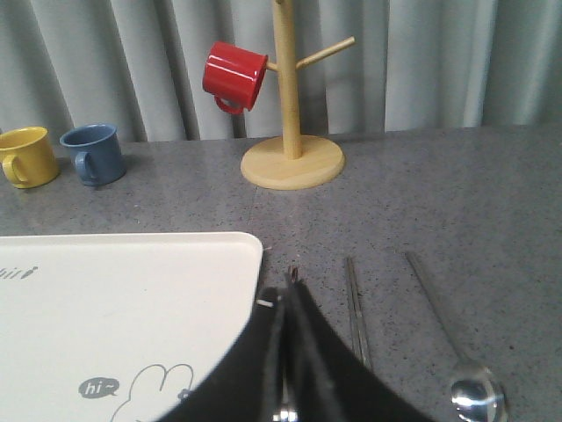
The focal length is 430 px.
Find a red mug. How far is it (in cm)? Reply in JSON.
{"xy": [234, 70], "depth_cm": 52.7}
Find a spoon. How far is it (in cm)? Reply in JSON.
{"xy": [479, 400], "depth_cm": 30.5}
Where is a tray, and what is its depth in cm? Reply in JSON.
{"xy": [118, 321], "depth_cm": 39.2}
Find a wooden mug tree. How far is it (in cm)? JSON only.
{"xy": [291, 162], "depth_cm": 60.0}
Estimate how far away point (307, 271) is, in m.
0.430
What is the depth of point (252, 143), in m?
0.686
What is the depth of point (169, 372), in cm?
34.5
